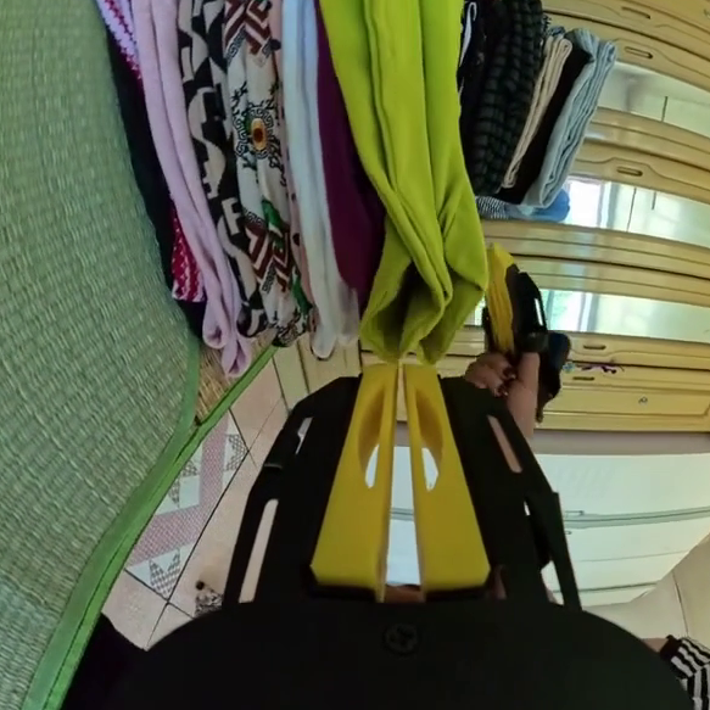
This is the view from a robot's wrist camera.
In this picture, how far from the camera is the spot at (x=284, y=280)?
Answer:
The depth is 272 millimetres.
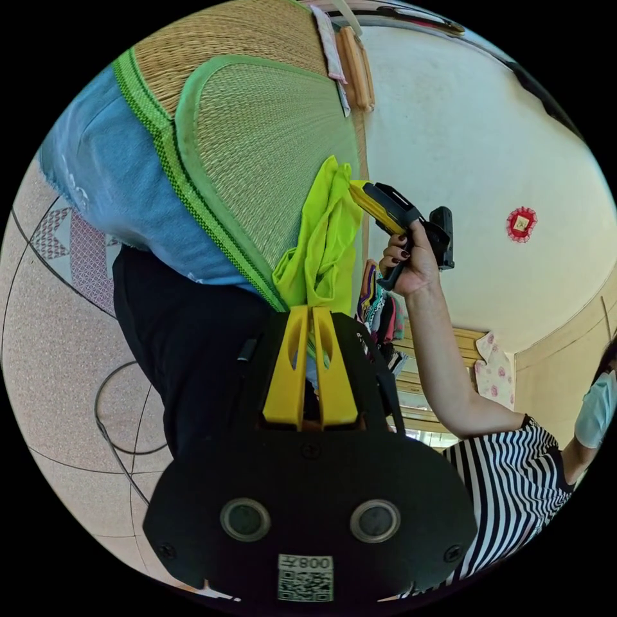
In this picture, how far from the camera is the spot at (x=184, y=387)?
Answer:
The depth is 164 millimetres.
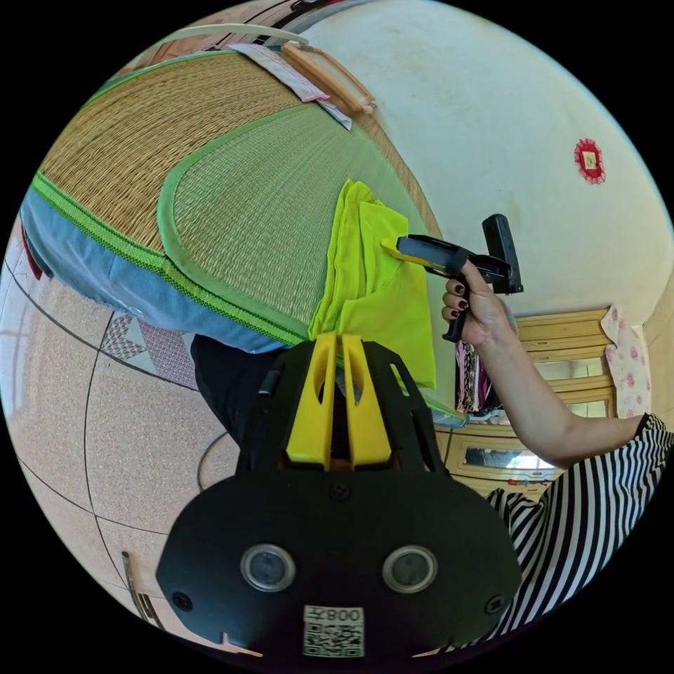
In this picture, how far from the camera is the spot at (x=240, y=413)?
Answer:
The depth is 268 millimetres.
